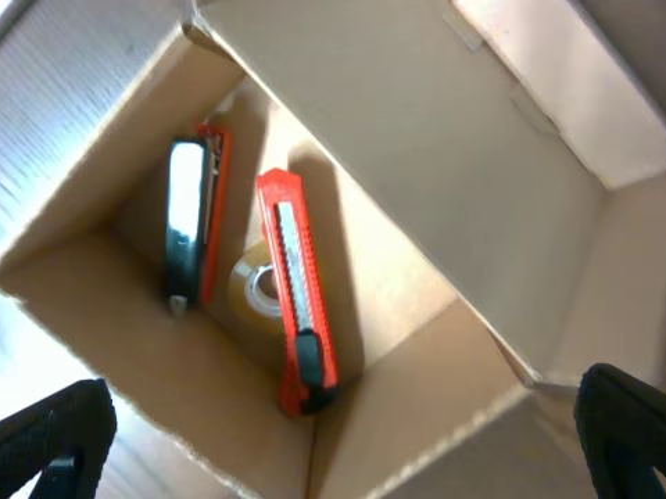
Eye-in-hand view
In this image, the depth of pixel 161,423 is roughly 8.2 inches.
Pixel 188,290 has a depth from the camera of 10.1 inches.
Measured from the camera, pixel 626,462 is 2.7 inches away.
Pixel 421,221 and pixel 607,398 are 4.4 inches apart.
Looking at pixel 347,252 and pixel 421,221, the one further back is pixel 347,252.
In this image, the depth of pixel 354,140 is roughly 6.8 inches.
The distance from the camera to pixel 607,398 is 2.9 inches.
